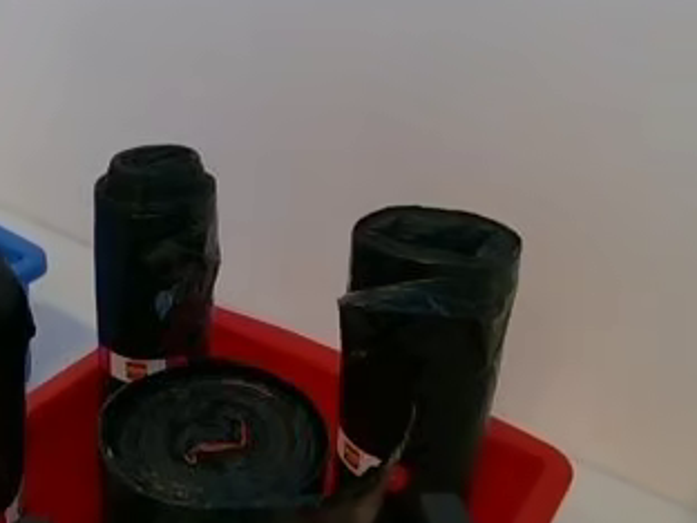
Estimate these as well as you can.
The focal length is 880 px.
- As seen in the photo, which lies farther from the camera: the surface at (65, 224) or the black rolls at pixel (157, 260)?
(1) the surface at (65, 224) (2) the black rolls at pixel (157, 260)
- (1) the surface at (65, 224)
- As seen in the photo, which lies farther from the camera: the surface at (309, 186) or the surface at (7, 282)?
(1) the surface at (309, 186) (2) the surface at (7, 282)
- (1) the surface at (309, 186)
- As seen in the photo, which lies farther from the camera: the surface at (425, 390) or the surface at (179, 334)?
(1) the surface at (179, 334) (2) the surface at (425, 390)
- (1) the surface at (179, 334)
